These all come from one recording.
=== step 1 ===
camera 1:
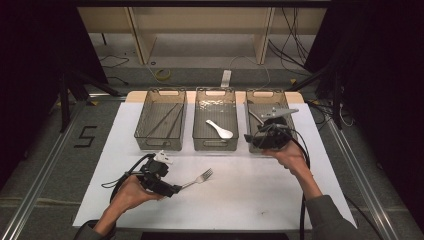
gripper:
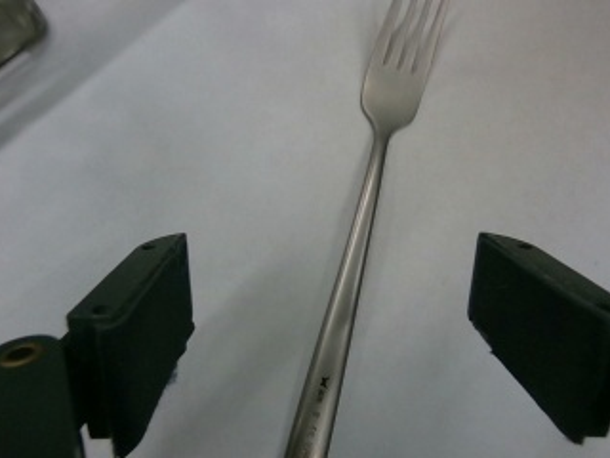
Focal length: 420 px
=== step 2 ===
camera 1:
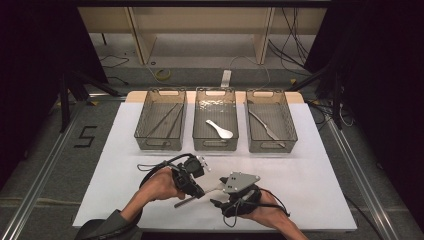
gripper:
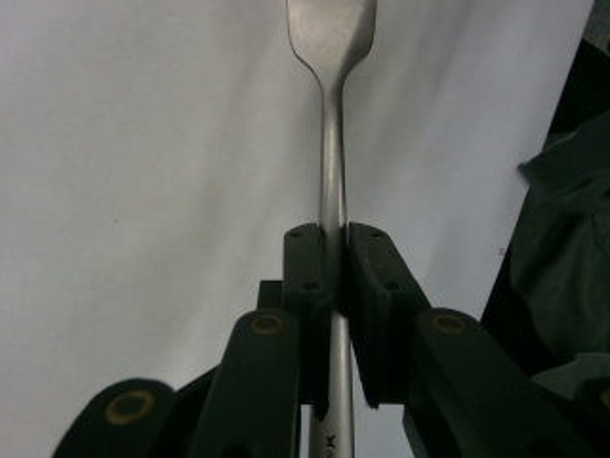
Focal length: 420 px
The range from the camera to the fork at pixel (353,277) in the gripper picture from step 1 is 5.7 inches.
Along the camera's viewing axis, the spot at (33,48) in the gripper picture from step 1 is 6.0 inches out.
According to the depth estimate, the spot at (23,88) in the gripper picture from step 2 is 5.2 inches from the camera.
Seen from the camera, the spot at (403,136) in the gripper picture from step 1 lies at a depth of 6.3 inches.
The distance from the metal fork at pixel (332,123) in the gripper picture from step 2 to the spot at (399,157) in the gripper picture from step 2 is 2.8 inches.
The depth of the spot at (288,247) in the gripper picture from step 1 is 5.7 inches.
